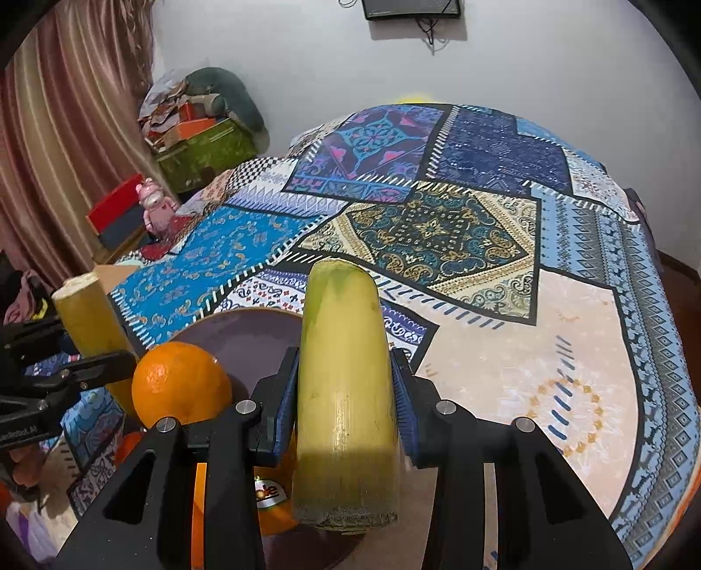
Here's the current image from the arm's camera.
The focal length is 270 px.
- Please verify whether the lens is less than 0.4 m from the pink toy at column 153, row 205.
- No.
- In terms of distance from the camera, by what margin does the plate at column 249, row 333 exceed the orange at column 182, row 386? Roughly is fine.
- 0.07 m.
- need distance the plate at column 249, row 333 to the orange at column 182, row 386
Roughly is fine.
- 0.07 m.
